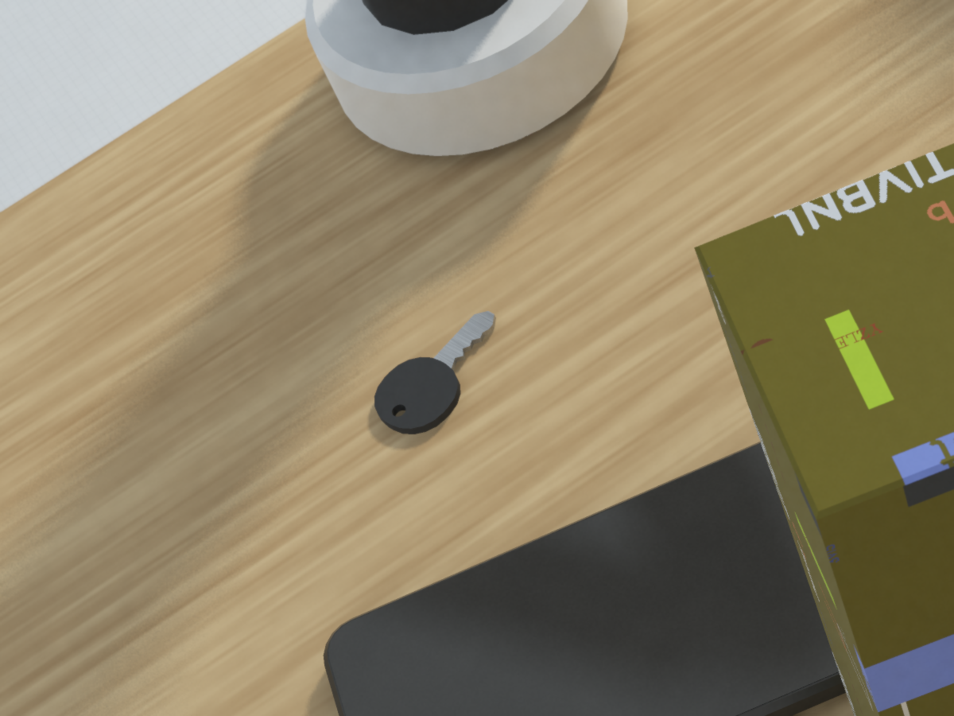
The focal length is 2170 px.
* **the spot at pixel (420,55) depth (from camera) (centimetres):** 62.7
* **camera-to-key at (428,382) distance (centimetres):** 59.5
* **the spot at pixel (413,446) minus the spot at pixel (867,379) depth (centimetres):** 24.5
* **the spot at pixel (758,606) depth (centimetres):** 51.7
